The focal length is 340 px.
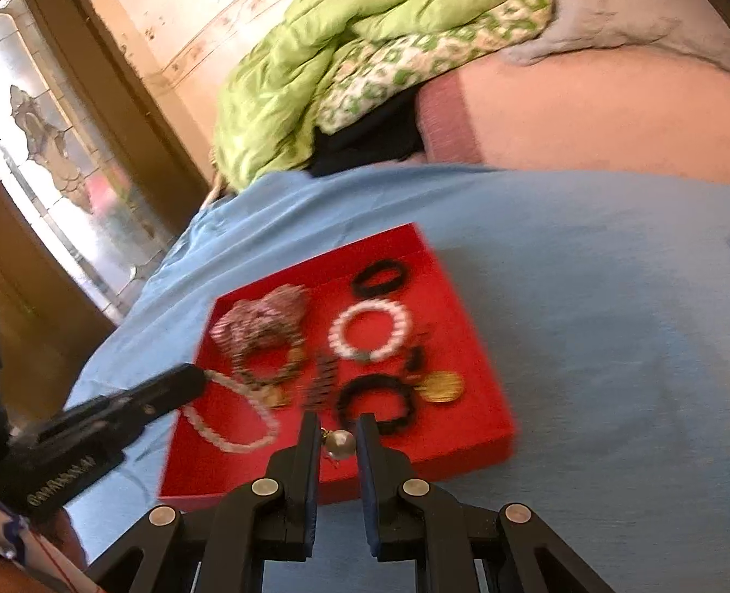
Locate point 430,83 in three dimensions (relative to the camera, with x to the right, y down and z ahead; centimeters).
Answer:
(11.8, -36.4, 47.7)

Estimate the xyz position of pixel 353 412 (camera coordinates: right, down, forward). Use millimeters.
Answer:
(-8, 81, 223)

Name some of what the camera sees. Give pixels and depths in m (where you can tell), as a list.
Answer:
- pearl earring (340, 443): 0.115 m
- clear bead necklace (232, 422)

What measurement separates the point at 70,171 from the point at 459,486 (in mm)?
1186

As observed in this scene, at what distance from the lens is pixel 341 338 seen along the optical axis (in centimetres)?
27.8

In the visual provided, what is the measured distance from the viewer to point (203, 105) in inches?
37.45

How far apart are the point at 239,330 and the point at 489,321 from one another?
21.8 cm

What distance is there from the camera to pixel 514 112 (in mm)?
416

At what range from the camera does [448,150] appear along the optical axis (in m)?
0.517

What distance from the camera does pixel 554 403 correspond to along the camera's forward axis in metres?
0.177

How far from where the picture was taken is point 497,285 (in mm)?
273

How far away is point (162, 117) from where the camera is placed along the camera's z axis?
0.904 m

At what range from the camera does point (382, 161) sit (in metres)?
0.598

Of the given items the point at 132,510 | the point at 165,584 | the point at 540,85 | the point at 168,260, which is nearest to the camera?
the point at 165,584

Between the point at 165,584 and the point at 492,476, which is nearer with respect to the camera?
the point at 165,584

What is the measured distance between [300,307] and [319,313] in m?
0.020

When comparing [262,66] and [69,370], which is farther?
[69,370]

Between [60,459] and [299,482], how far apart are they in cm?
9.4
